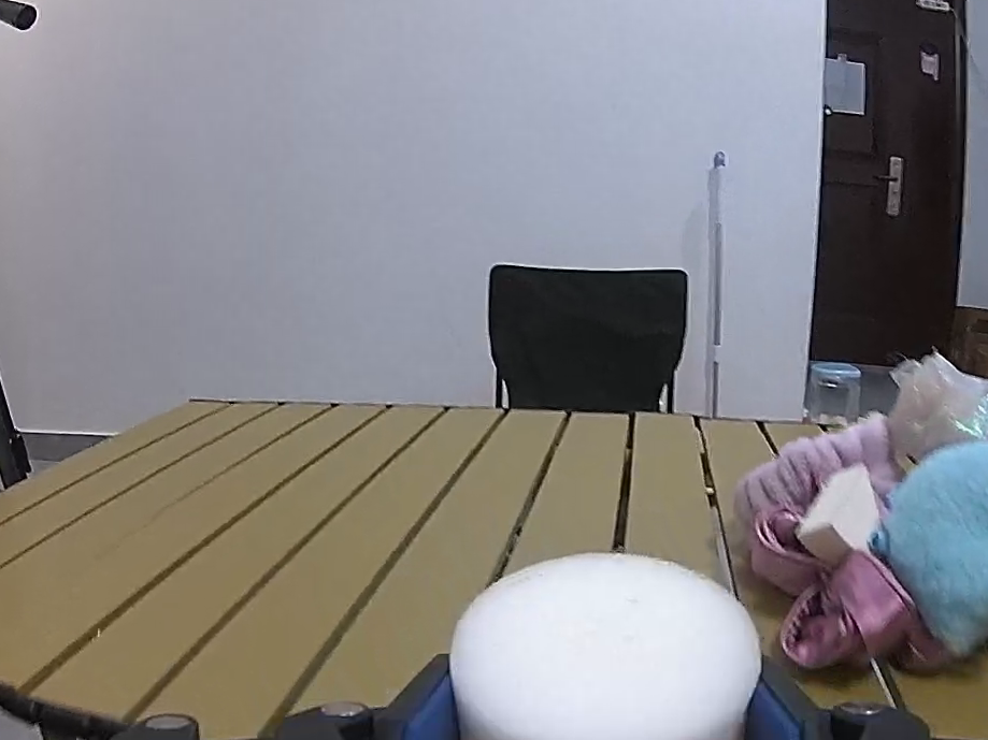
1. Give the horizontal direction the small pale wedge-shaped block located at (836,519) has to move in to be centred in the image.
Left.
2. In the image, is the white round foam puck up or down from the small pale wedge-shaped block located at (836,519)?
Down.
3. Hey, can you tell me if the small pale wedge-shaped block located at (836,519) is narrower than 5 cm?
Yes.
